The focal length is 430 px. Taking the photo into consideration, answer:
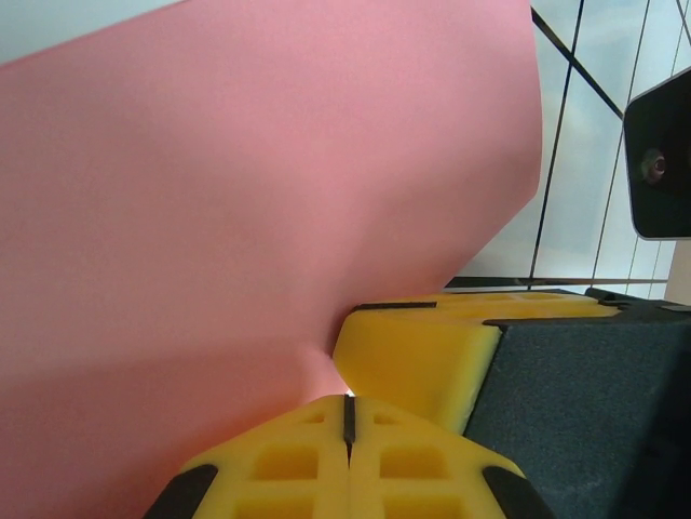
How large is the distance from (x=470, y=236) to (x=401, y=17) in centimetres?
7.5

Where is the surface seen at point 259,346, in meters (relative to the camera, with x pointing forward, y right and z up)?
(0.095, -0.019, -0.019)

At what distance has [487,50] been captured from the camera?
0.138 m

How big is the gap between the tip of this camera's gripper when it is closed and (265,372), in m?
0.022

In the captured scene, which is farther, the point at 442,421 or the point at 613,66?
the point at 613,66

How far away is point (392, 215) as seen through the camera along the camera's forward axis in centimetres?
11.9

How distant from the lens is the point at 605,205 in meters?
0.258

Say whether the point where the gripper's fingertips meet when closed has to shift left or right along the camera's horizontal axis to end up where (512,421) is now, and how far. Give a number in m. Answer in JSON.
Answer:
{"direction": "right", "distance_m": 0.031}

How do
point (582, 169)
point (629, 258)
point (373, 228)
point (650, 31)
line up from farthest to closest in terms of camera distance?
point (629, 258) → point (650, 31) → point (582, 169) → point (373, 228)

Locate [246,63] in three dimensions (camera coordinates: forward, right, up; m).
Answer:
(0.081, -0.018, 0.038)

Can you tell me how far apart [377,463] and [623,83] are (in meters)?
0.271

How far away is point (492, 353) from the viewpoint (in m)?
0.082

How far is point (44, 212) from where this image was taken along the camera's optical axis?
6.3 cm

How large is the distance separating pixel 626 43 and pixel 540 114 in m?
0.116

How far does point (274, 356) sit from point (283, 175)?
0.041 metres

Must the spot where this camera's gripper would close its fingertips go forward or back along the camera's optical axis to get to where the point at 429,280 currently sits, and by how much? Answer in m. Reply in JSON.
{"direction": "forward", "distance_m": 0.044}

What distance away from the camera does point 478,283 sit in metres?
0.162

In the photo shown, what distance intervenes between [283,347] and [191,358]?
2.3 centimetres

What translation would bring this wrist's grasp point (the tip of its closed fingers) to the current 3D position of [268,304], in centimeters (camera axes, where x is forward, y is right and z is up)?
(0.1, -1.8, 2.5)

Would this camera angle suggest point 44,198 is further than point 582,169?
No

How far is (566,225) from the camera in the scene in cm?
21.6

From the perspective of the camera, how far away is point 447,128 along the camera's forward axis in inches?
5.12

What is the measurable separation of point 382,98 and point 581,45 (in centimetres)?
14.0

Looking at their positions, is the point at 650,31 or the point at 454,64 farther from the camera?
the point at 650,31

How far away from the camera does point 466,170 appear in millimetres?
142

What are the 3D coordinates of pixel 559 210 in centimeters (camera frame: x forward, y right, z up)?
(20.7, 10.5, 2.5)

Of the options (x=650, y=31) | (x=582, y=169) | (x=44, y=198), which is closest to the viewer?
(x=44, y=198)
